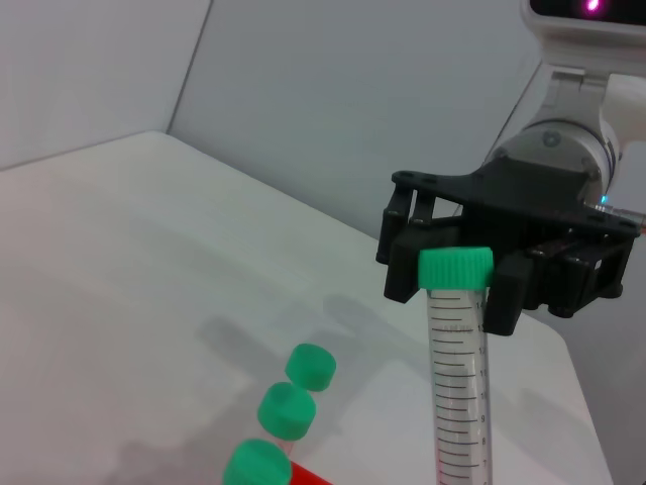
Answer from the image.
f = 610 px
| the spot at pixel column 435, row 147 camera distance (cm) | 75.3 |
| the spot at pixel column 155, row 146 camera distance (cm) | 75.0 |
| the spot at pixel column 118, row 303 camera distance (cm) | 43.8 |
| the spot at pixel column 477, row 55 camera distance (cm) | 71.0 |
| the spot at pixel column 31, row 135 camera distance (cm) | 54.2 |
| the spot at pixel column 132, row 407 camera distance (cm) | 35.6 |
